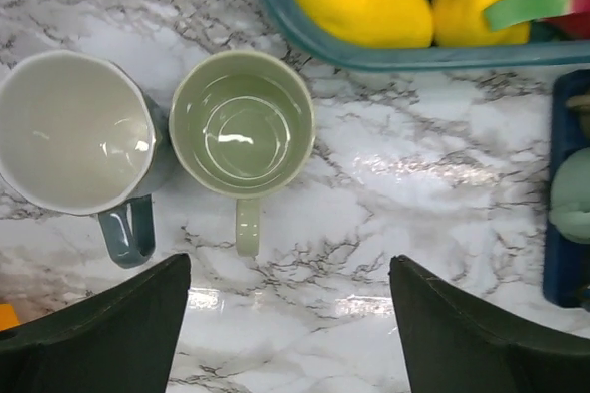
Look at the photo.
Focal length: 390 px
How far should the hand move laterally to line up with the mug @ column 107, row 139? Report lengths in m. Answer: left 0.142 m
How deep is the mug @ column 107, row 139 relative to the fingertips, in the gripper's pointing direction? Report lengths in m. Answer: 0.150 m
